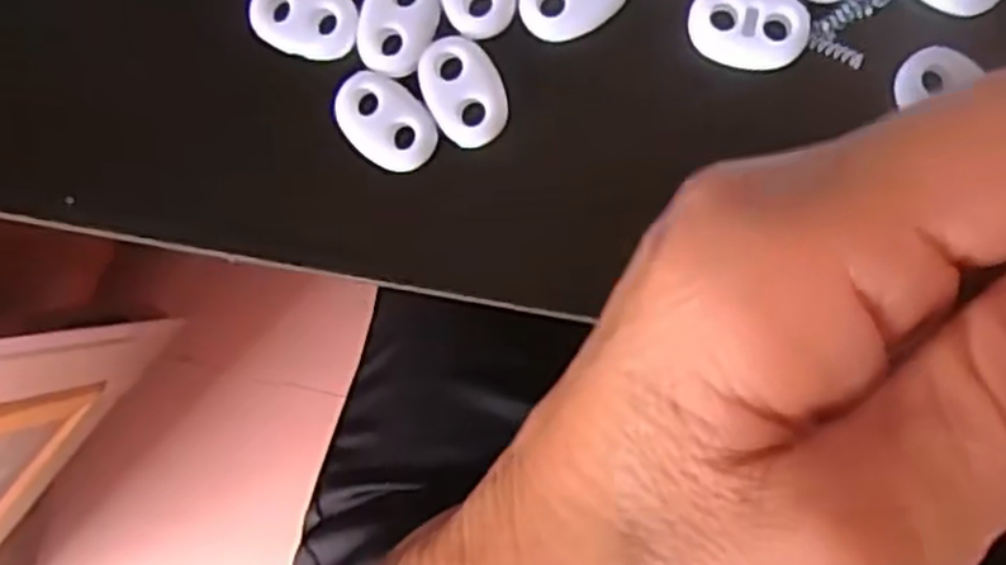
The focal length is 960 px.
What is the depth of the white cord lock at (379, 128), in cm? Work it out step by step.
Edges: (343, 83), (426, 162)
Physical size ≈ 2.3 cm
Size in pixels = √((426 − 343)² + (162 − 83)²) = 115 px
Depth = focal length × physical size / size in pixels = 960 × 2.3 / 115 = 19.2 cm
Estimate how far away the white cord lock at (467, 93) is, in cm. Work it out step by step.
Edges: (435, 41), (491, 141)
Physical size ≈ 2.3 cm
Size in pixels = √((491 − 435)² + (141 − 41)²) = 115 px
Depth = focal length × physical size / size in pixels = 960 × 2.3 / 115 = 19.2 cm
